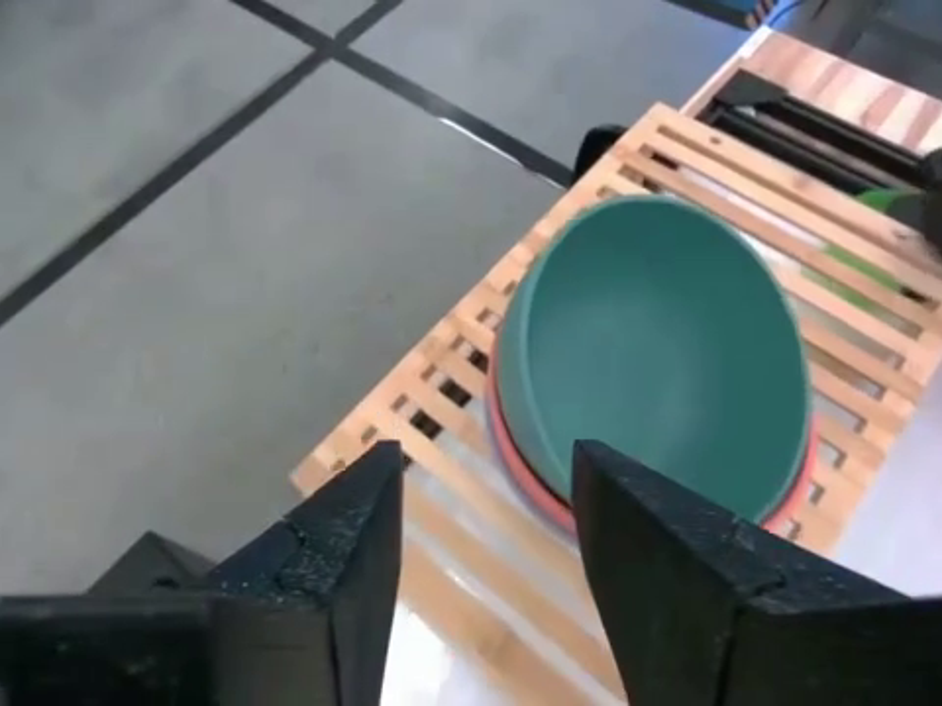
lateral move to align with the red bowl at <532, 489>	3.2 centimetres right
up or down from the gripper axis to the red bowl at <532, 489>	down
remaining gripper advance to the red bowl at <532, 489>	13.2 centimetres
